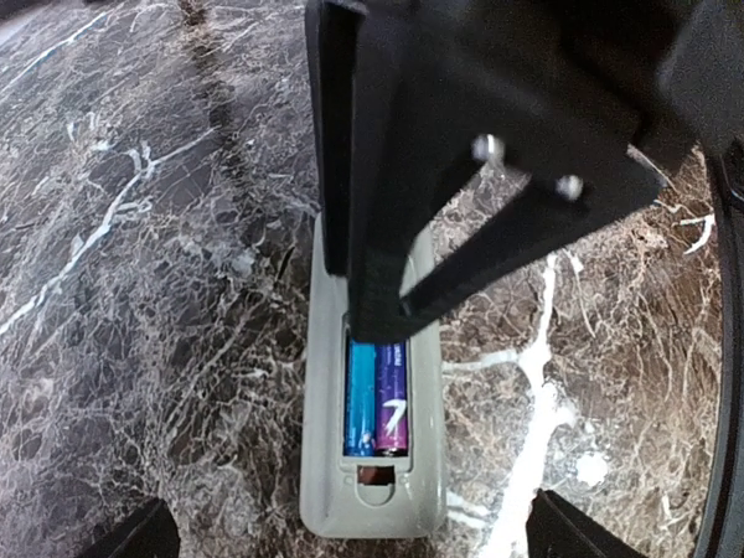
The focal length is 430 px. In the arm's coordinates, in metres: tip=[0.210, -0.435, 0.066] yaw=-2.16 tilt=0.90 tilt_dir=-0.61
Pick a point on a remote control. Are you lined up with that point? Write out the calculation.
Remote control: at (321, 478)
Where the gripper would land if lowered vertically: (351, 519)
Offset right in the picture ≈ -0.009 m
Offset up in the picture ≈ 0.013 m
Picture right, in the arm's axes = (cos(yaw), sin(yaw)) = (cos(-2.16), sin(-2.16)) = (-0.556, -0.831)
Picture up, in the arm's axes = (-sin(yaw), cos(yaw)) = (0.831, -0.556)
Move = offset right · picture right + offset up · picture up = -0.009 · (-0.556, -0.831) + 0.013 · (0.831, -0.556) = (0.016, 0.000) m
Goal = tip + move = (0.210, -0.435) + (0.016, 0.000) = (0.226, -0.435) m
Length of the move = √(0.016² + 0.000²) = 0.016 m
Lined up (within 0.02 m)? 0.016 < 0.02, so yes
